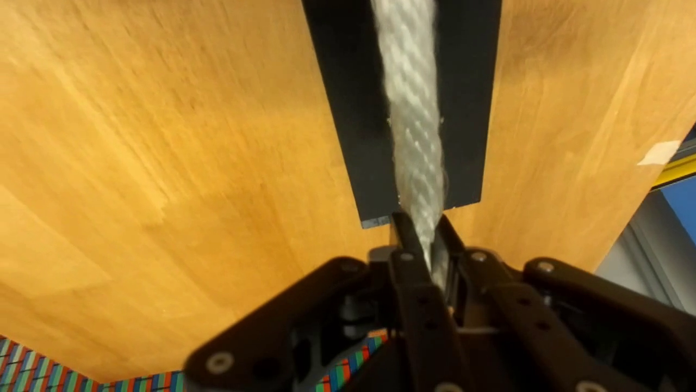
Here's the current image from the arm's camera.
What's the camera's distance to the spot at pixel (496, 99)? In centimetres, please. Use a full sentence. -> The distance between the lens and the spot at pixel (496, 99) is 24.2 cm.
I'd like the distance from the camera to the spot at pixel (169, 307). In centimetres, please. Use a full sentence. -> The camera is separated from the spot at pixel (169, 307) by 37.9 cm.
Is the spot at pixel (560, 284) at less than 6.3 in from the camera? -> Yep
